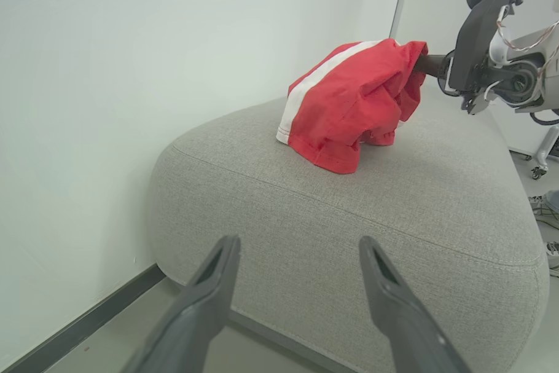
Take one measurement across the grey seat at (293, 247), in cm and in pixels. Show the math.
Actual span ≈ 52.8 cm
Edges: (155, 254), (539, 236)
Span in the image = √((539 − 155)² + (254 − 236)²) = 384 px
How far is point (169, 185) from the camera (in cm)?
41.3
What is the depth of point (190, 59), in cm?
47.6
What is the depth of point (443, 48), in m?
1.334
